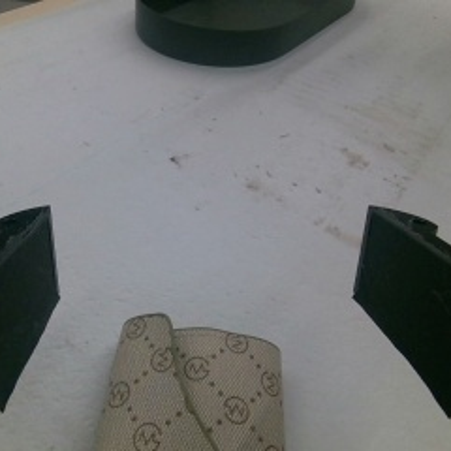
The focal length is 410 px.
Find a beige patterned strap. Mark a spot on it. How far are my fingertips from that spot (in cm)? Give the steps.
Where the fingertips would meet: pixel (205, 252), depth: about 11.4 cm
Beige patterned strap: pixel (194, 399), depth: about 13.0 cm
Forward = object depth - fingertip depth = 13.0 - 11.4 = 1.6 cm
Right of the fingertips: about -0.2 cm
Down from the fingertips: about 4.8 cm
Distance = sqrt(forward^2 + right^2 + down^2) = sqrt(1.6^2 + (-0.2)^2 + 4.8^2) = 5.1 cm
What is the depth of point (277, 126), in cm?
28.6
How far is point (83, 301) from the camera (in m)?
0.184
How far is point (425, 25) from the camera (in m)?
0.436
